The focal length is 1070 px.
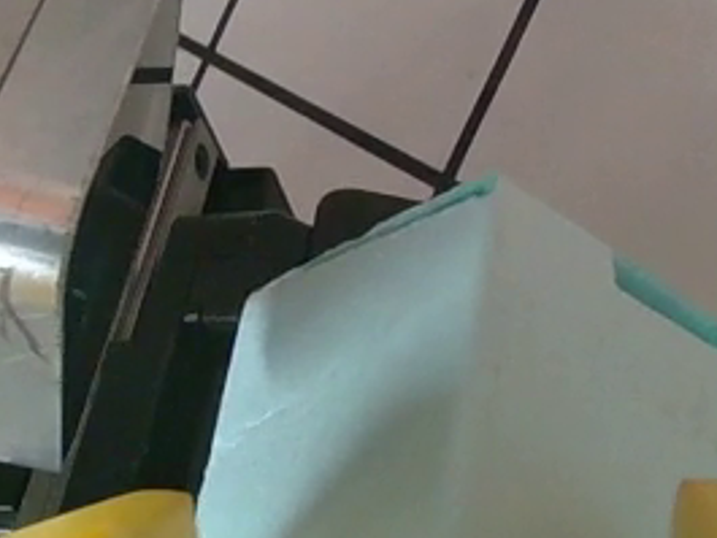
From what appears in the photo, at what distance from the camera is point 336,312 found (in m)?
0.11

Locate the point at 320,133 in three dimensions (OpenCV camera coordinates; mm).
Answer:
(-9, -34, 266)

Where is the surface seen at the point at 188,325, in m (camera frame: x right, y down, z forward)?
(-0.023, 0.007, 0.146)

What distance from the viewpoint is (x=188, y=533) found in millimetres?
94

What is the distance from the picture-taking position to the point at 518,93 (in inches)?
8.96

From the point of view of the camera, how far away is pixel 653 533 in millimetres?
101

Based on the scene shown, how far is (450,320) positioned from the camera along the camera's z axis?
0.322ft

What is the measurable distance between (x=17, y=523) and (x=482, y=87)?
0.465 ft

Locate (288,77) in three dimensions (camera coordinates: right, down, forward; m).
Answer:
(-0.018, -0.051, 0.279)

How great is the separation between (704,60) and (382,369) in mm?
126

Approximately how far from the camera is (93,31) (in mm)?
90

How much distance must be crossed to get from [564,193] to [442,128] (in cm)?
3.7

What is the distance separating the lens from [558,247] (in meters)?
0.11

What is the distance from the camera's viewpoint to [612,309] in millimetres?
109

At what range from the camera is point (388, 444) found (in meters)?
0.10

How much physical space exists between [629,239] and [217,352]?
0.09 meters

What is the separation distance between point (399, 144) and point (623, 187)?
0.06 meters
